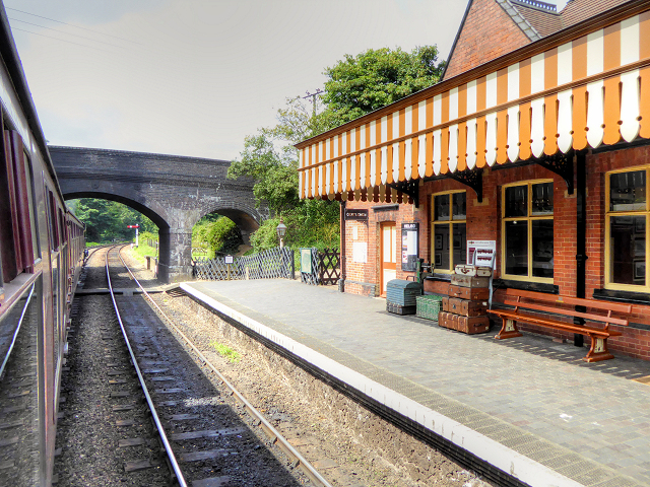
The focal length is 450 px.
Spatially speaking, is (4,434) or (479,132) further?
(479,132)

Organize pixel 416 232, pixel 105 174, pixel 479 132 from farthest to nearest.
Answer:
pixel 105 174
pixel 416 232
pixel 479 132

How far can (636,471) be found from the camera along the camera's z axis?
329cm

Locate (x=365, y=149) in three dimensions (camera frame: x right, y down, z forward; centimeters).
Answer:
(78, -183, 867)

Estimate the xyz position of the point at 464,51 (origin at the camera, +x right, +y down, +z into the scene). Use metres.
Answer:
(3.49, -4.81, 11.14)

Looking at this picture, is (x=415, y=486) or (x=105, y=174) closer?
(x=415, y=486)

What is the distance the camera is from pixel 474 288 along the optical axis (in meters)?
7.81

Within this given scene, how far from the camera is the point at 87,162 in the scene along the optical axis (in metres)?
21.0

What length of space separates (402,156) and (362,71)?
15679 millimetres

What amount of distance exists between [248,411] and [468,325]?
4.01 m

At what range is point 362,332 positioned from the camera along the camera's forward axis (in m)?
7.98

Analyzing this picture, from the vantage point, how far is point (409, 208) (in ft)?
36.4

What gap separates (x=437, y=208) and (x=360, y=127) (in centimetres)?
270

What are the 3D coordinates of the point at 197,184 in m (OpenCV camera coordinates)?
(-6.79, -3.17, 23.75)

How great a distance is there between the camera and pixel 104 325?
1259 centimetres

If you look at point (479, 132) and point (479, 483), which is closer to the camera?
point (479, 483)

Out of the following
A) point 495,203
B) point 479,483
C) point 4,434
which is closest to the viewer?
point 4,434

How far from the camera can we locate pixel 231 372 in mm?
8266

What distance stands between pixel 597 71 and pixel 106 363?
933 centimetres

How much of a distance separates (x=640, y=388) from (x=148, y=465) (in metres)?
5.61

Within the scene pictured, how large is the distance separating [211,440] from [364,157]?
5693 millimetres

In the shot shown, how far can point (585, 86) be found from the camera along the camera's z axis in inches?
196

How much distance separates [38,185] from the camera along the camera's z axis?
10.3 feet
